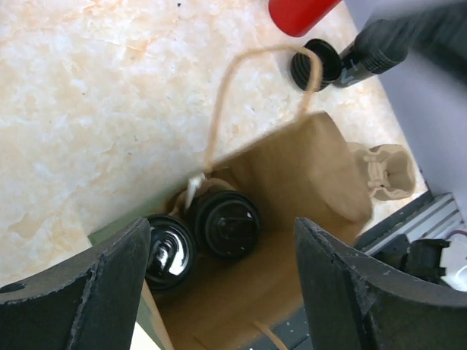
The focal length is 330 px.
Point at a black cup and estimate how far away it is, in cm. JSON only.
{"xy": [171, 253], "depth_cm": 37.1}
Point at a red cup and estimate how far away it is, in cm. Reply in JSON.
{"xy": [297, 14], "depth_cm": 63.4}
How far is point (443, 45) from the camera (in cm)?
16.6
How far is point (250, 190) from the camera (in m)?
0.455
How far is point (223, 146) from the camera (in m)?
0.562
